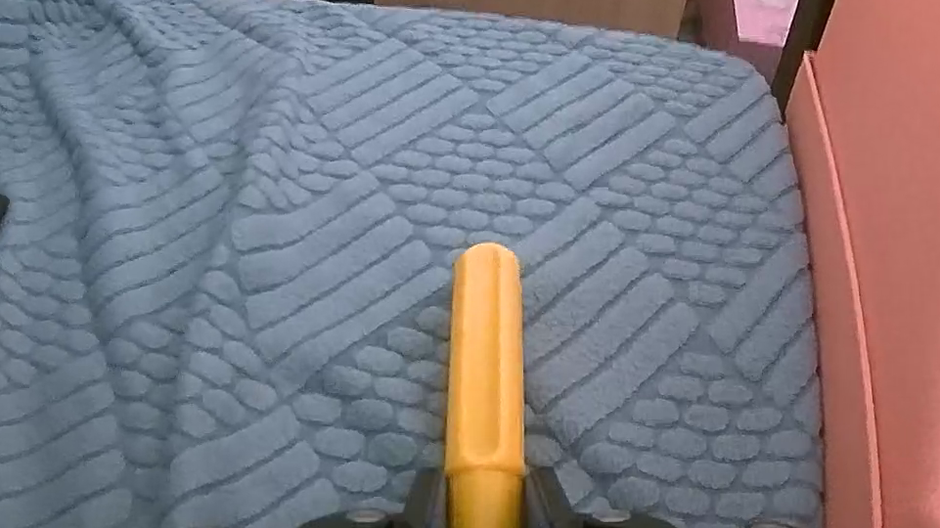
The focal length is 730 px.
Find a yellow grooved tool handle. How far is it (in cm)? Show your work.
Pixel: (486, 467)
Edges: (447, 417), (522, 417)
Size in the image = 522 - 447 = 75 px
True size ≈ 1.6 cm
Distance from the camera = focal length · true size / size in the image = 730 · 1.6 / 75 = 15.6 cm
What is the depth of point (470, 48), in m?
0.313
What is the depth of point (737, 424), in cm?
19.9
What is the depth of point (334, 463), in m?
0.188
